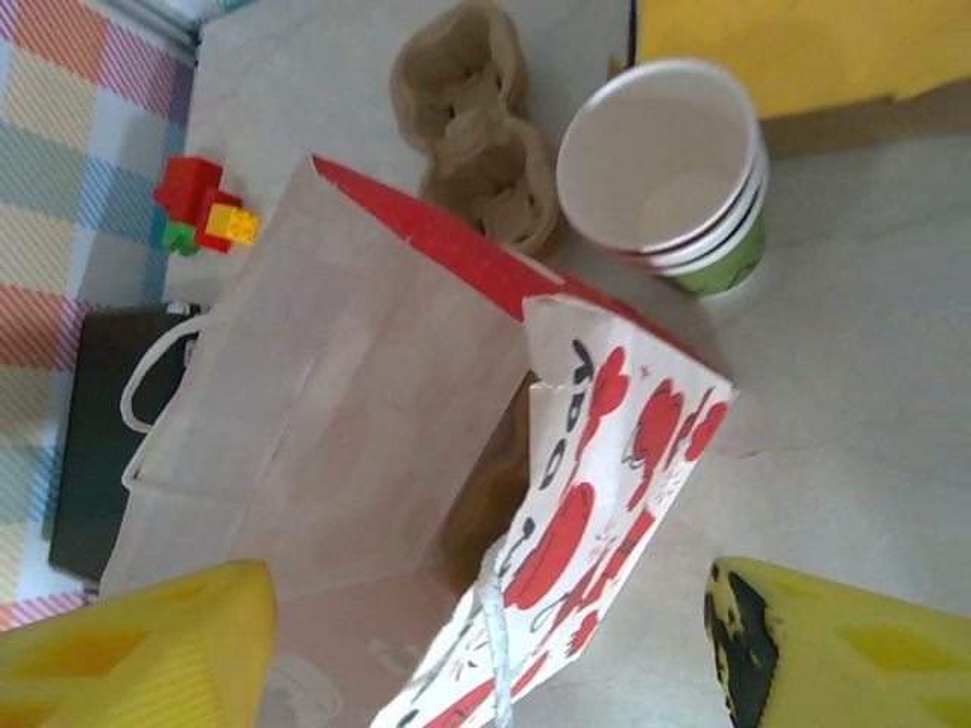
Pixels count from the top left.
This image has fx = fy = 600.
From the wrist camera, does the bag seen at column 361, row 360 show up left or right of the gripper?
left
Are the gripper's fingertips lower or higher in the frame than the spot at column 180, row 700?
higher
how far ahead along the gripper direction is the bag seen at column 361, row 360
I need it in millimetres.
about 181 millimetres
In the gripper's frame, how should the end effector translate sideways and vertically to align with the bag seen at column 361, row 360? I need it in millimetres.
left 56 millimetres / down 47 millimetres
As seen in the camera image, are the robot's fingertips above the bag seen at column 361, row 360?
no
